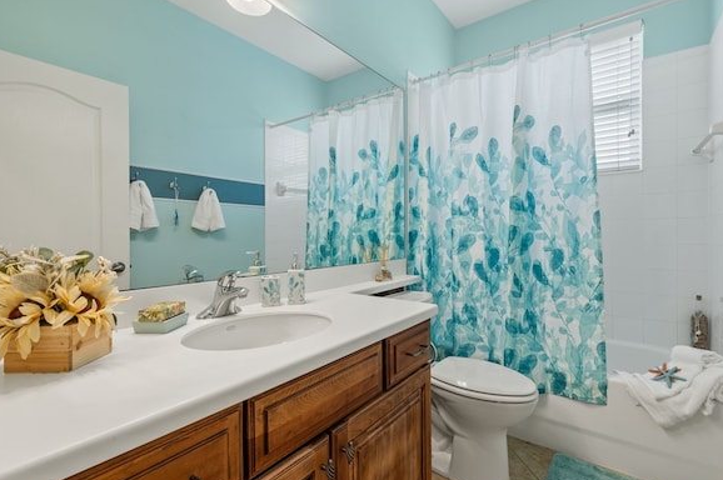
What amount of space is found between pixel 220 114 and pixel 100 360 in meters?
0.84

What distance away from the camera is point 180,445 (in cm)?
53

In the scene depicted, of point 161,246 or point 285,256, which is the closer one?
point 161,246

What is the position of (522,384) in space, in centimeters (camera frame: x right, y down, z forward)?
(69, 62, 147)

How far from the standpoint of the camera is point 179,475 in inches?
20.8

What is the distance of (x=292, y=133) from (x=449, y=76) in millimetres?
1084

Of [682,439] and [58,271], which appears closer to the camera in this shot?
[58,271]

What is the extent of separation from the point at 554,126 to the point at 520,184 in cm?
30

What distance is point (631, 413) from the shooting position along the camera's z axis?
1.52 m

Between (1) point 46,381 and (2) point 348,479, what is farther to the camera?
(2) point 348,479

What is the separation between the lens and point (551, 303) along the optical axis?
1.66 metres

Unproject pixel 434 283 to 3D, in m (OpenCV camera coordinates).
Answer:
(0.44, 0.26, 2.04)

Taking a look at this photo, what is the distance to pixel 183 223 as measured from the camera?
1103 millimetres

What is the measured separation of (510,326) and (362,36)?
1707mm

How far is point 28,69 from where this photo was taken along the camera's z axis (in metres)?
0.83

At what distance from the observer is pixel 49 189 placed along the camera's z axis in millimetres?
849

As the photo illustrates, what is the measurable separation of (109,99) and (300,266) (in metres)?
0.84

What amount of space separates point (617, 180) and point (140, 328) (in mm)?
2755

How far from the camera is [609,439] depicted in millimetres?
1575

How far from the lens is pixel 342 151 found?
1.76 meters

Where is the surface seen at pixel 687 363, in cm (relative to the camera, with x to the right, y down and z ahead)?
(153, 58, 159)

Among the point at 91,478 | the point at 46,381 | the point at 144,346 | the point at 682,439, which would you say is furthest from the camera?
the point at 682,439

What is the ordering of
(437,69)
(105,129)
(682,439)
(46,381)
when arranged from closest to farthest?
1. (46,381)
2. (105,129)
3. (682,439)
4. (437,69)
